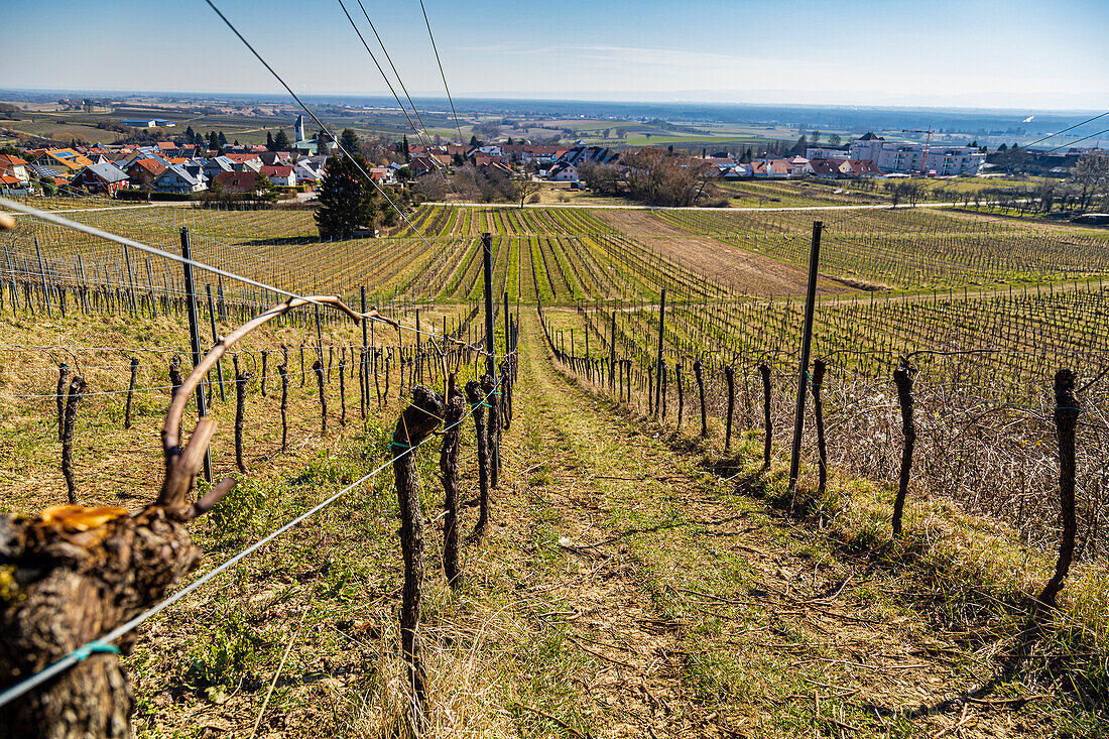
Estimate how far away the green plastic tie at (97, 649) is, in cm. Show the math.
Edges: (68, 656), (119, 647)
True size ≈ 11.4 cm
Size in pixels = √((119 - 68)² + (656 - 647)²) = 52 px
Focal length ≈ 590 px
Distance from the camera = focal length × true size / size in pixels = 590 × 11.4 / 52 = 129.3 cm
